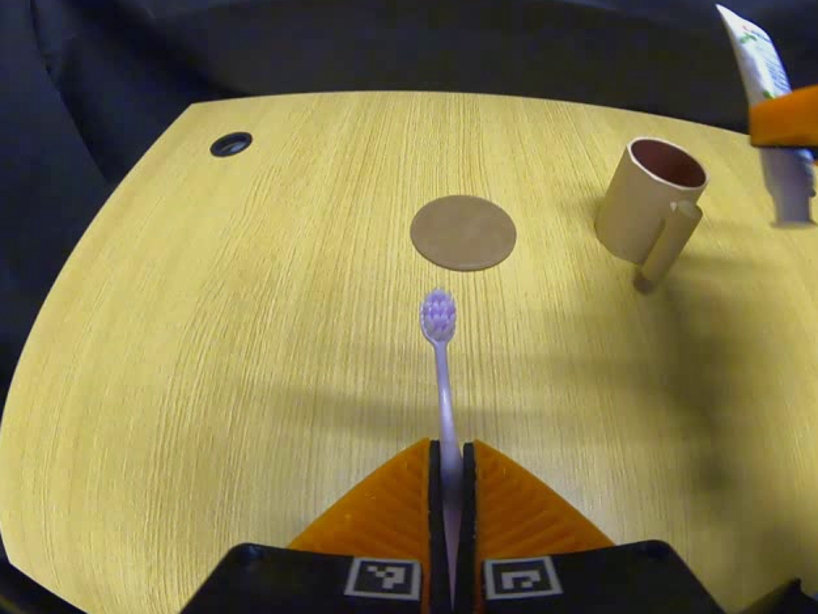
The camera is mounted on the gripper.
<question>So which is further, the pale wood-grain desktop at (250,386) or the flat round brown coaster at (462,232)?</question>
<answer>The flat round brown coaster</answer>
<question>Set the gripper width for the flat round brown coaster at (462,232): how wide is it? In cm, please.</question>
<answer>9.1 cm</answer>
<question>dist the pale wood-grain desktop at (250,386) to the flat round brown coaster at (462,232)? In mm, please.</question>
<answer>219 mm</answer>
